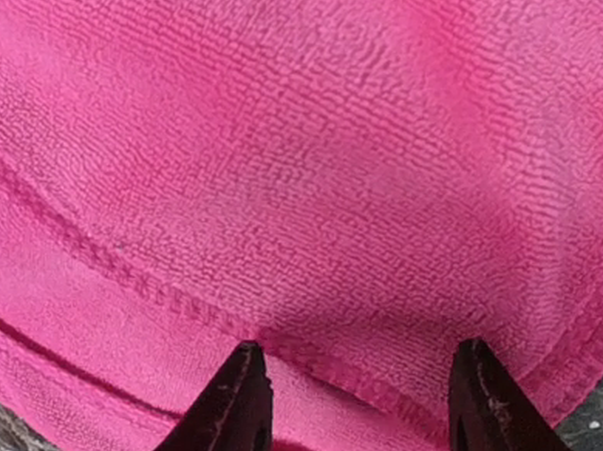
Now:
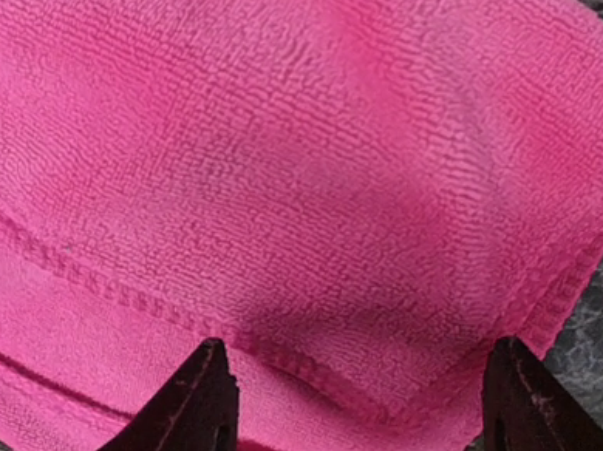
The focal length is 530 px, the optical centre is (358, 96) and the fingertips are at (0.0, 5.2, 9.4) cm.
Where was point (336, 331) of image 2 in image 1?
[397, 341]
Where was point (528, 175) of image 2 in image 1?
out of view
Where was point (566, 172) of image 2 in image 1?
out of view
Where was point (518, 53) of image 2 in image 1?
out of view
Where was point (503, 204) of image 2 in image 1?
[578, 218]
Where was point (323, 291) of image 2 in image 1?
[390, 299]
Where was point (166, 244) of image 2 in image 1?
[225, 249]
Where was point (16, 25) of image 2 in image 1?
[70, 16]
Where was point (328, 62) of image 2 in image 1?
[407, 67]
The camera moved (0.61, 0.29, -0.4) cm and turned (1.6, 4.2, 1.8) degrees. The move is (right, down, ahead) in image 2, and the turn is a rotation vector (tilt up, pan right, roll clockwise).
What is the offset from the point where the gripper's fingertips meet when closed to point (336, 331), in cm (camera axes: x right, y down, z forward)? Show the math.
Same point in image 1: (397, 341)
Lens distortion: too large to triangulate
Depth ≈ 9.9 cm
Right of the camera ≈ -0.4 cm
Down from the camera ≈ 4.7 cm
From the fingertips = (right, down, depth) - fingertips = (-0.4, 4.7, 9.9) - (0.0, 5.2, 9.4) = (-0.4, -0.5, 0.5) cm
Between the fingers? maybe
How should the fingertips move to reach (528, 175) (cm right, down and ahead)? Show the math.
Same point in image 1: out of view, so can't triangulate
Depth ≈ 8.7 cm
Right of the camera = (x - centre x) · depth / focal length = (528 - 358) · 8.7 / 530 = 2.8 cm
Down from the camera = (y - centre y) · depth / focal length = (175 - 96) · 8.7 / 530 = 1.3 cm
From the fingertips = (right, down, depth) - fingertips = (2.8, 1.3, 8.7) - (0.0, 5.2, 9.4) = (2.8, -3.9, -0.7) cm
Between the fingers? no
